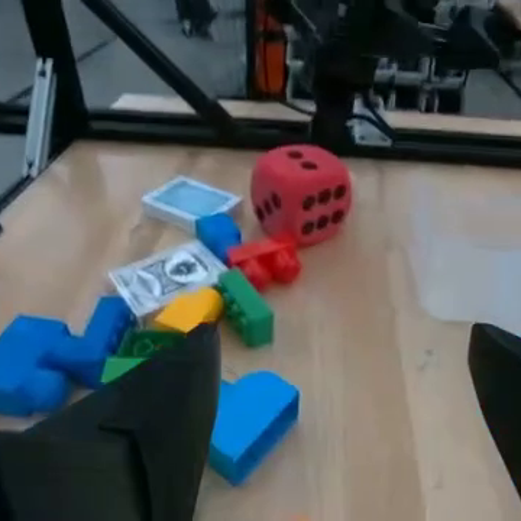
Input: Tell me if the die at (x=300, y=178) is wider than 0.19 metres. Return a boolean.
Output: False
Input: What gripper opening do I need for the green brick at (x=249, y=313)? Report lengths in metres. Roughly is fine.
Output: Close to 0.03 metres.
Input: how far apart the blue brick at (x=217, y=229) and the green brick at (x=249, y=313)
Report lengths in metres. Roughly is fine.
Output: The distance is about 0.12 metres.
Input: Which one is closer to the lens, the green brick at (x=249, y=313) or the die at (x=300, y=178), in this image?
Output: The green brick is closer to the camera.
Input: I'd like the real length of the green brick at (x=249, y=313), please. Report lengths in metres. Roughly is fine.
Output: It's 0.07 metres long.
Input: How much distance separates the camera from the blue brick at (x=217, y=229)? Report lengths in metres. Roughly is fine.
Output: I'd say 0.45 metres.
